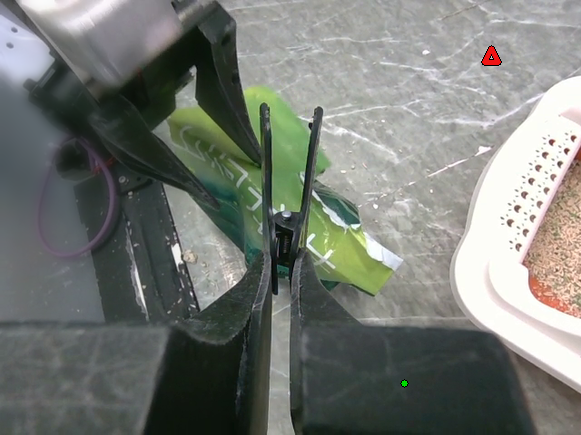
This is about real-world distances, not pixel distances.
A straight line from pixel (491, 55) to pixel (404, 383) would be 604 millimeters long.
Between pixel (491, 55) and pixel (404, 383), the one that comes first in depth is pixel (404, 383).
